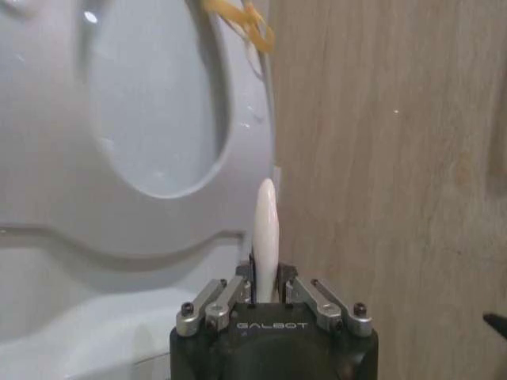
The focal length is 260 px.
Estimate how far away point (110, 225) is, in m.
0.284
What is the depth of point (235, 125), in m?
0.396
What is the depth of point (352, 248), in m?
0.626
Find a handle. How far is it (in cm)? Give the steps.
Position in the image: (265, 226)
Edge pixels: (252, 240), (279, 240)
Size in the image = 279 − 252 = 27 px
True size ≈ 2.2 cm
Depth = focal length × true size ÷ size in the image = 260 × 2.2 ÷ 27 = 21.2 cm
